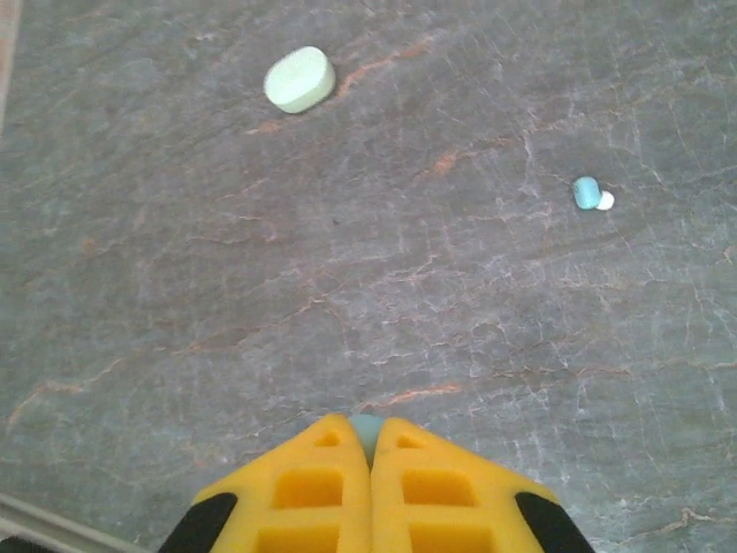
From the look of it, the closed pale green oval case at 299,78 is 367 mm from the camera.
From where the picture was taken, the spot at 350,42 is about 382 mm away.
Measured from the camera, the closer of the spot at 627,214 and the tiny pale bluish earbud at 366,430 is the tiny pale bluish earbud at 366,430.
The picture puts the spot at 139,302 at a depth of 435 mm.
